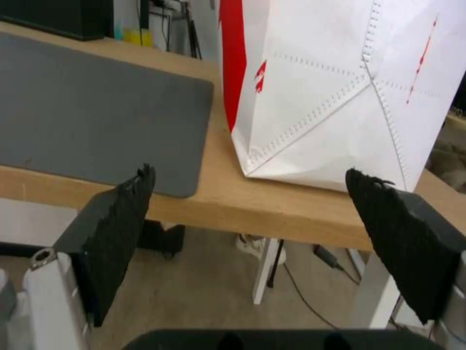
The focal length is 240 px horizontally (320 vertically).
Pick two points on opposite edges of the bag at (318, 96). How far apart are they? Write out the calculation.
True span ≈ 22.7 cm
Opposite edges: (224, 96), (454, 96)
Span in pixels = 454 − 224 = 230 px
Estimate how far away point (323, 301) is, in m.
1.20
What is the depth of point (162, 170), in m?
0.23
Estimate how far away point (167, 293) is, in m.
1.04
